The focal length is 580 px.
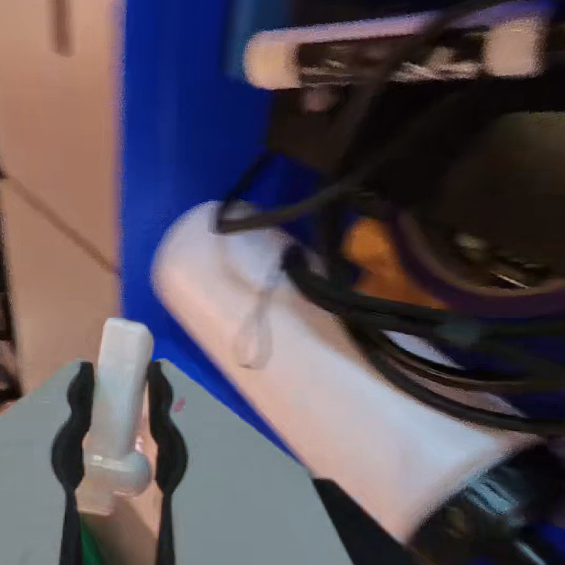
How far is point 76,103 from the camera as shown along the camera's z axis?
49.8 centimetres

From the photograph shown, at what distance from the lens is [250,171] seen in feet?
1.026

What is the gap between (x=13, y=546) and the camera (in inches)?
2.69

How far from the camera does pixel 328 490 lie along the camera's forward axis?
9.3cm

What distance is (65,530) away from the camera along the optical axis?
2.89 inches
